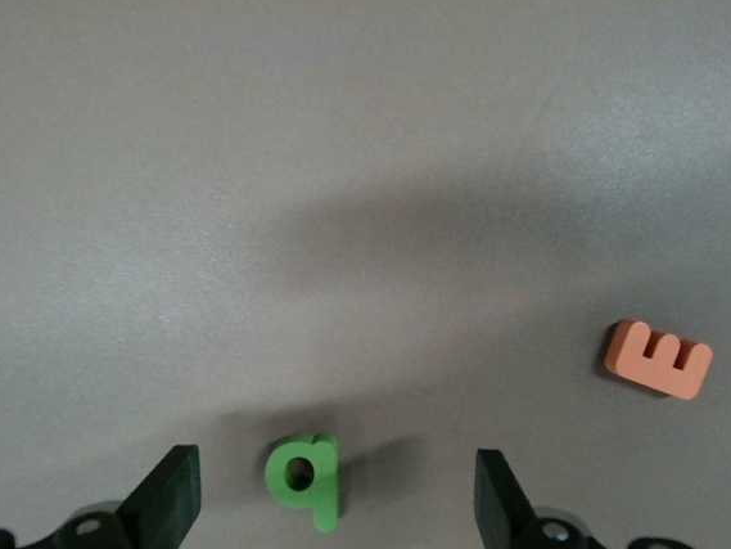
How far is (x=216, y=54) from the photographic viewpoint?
169 mm

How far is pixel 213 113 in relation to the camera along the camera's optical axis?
169mm

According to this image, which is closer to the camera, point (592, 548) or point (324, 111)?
point (592, 548)

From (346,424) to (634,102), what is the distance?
0.15 metres

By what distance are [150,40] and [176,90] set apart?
0.02m

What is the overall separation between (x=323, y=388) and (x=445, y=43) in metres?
0.13

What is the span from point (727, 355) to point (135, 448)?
0.21 m

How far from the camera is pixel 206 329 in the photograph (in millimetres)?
172

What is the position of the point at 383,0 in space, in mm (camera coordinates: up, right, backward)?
(92, 6, -169)

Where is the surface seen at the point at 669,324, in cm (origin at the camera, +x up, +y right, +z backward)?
(-1.8, 10.9, -17.6)

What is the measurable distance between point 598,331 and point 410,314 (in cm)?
6.7

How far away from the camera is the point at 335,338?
0.569 feet

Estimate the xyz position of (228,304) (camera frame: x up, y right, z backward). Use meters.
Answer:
(-0.010, -0.047, -0.172)

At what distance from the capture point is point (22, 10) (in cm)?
16.7

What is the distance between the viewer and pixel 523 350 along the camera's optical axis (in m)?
0.17

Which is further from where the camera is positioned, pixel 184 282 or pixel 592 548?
pixel 184 282

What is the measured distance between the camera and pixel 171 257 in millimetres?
171

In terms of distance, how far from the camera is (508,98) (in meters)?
0.17

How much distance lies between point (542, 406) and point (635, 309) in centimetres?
4.8

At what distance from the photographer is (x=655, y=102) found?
17.2 cm
